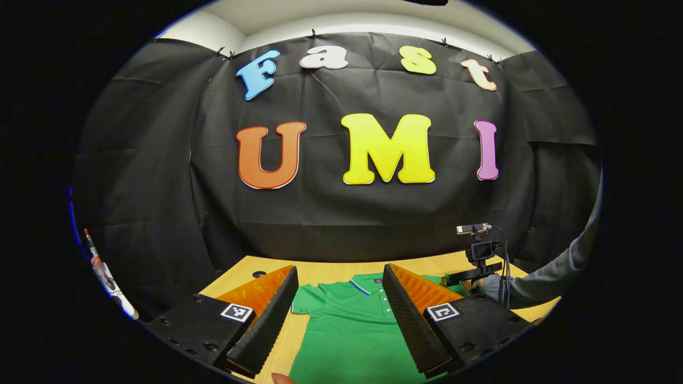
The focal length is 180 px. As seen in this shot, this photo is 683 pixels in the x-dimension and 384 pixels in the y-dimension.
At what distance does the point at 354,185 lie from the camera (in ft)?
2.06

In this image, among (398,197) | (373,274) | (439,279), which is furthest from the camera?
(398,197)

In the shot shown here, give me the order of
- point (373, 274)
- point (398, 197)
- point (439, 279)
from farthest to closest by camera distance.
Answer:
point (398, 197), point (373, 274), point (439, 279)

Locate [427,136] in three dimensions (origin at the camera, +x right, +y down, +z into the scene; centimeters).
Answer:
(32.0, -23.7, 58.8)

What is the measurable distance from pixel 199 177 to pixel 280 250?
1.745 ft

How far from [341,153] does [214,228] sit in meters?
0.69

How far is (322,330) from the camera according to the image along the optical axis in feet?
0.92

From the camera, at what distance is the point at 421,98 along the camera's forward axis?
59.6cm

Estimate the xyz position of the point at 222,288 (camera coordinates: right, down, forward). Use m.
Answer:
(-0.381, 0.344, 0.395)

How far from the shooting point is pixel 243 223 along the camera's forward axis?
665 mm

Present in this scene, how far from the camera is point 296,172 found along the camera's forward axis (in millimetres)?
651

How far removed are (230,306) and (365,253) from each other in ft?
2.09

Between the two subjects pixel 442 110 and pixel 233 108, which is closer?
pixel 442 110

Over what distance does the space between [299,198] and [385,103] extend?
0.54m

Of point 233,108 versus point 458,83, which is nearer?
point 458,83

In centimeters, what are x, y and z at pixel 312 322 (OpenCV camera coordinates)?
(-7.1, 34.6, 31.1)

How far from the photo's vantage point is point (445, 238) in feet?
2.01

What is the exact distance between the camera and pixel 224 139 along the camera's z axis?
0.66 metres

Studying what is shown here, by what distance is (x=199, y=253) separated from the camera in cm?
58.8

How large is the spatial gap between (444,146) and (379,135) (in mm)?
257

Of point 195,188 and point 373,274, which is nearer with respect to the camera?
point 373,274

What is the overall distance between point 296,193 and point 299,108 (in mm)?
399

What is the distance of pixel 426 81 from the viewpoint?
58.9 centimetres
